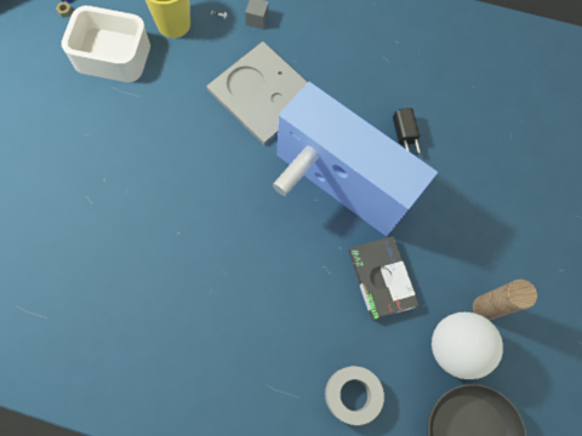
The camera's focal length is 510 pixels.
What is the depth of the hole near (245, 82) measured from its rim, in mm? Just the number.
5
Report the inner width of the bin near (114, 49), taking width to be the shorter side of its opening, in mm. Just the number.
57
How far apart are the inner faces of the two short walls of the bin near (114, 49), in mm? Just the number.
77
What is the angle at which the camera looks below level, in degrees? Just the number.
71
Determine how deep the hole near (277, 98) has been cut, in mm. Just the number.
3
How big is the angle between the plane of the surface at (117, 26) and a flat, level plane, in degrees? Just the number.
89
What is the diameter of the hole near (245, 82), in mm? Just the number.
47
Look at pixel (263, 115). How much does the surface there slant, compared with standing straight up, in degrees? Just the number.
90
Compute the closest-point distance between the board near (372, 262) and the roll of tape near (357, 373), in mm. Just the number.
54
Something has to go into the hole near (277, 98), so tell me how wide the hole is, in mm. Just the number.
16
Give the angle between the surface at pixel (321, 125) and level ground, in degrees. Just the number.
0
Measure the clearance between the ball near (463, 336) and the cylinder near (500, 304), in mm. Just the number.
11
